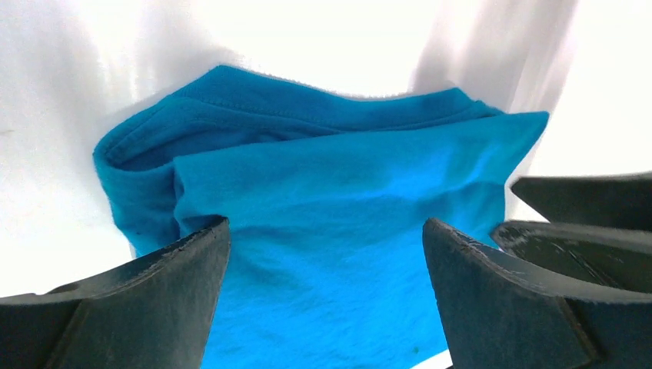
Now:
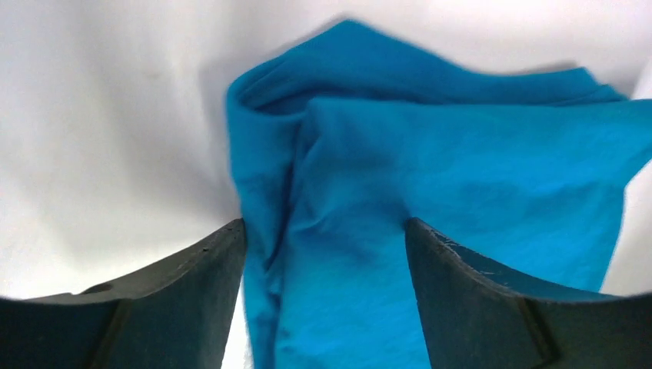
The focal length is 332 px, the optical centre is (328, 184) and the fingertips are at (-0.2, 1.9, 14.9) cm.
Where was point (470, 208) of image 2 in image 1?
[358, 223]
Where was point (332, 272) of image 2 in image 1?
[230, 292]
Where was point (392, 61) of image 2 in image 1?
[271, 98]
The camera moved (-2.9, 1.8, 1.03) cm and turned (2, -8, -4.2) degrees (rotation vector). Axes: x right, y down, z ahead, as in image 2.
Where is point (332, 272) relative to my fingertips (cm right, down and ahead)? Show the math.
In image 1: (230, 292)
Lens distortion: small
Without the rotation = (230, 292) rotated by (-2, 8, 4.2) degrees = (270, 296)
Parallax in x = 270 - 332 = -62 px
Pixels from centre = 270 - 328 = -58 px
Depth = (focal length × move right - pixels from centre × move ahead) / parallax = (332 × (-2.9) - (-58) × 1.03) / (-62) = (-962.8 - (-59.74)) / (-62) = -903.06 / (-62) = 14.6 cm
Right of the camera = (x - centre x) × depth / focal length = (332 - 328) × 14.6 / 332 = 0.2 cm
Down from the camera = (y - centre y) × depth / focal length = (272 - 184) × 14.6 / 332 = 3.9 cm
Offset = (right, down, depth) - fingertips = (0.2, 3.9, 14.6) - (-0.2, 1.9, 14.9) = (0.4, 2.0, -0.3) cm
Between the fingers? maybe
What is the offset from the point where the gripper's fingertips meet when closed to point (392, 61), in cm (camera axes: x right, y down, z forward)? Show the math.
In image 1: (271, 98)
Lens distortion: small
Without the rotation = (271, 98) rotated by (-2, 8, 4.2) degrees = (324, 109)
Parallax in x = 324 - 392 = -68 px
Pixels from centre = 324 - 328 = -4 px
Depth = (focal length × move right - pixels from centre × move ahead) / parallax = (332 × (-2.9) - (-4) × 1.03) / (-68) = (-962.8 - (-4.12)) / (-68) = -958.68 / (-68) = 14.1 cm
Right of the camera = (x - centre x) × depth / focal length = (392 - 328) × 14.1 / 332 = 2.7 cm
Down from the camera = (y - centre y) × depth / focal length = (61 - 184) × 14.1 / 332 = -5.2 cm
Offset = (right, down, depth) - fingertips = (2.7, -5.2, 14.1) - (-0.2, 1.9, 14.9) = (2.9, -7.1, -0.8) cm
Between the fingers? no
